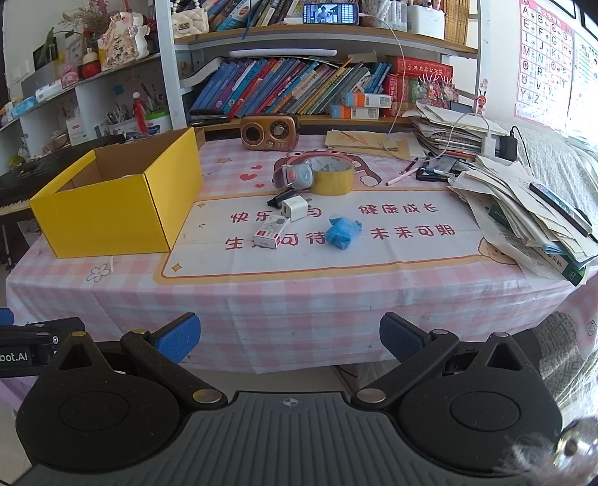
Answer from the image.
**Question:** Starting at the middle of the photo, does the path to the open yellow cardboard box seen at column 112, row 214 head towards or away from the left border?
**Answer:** Towards.

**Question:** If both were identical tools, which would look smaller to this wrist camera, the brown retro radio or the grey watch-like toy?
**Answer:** The brown retro radio.

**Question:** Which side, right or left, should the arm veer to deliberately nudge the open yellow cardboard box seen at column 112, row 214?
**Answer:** Left.

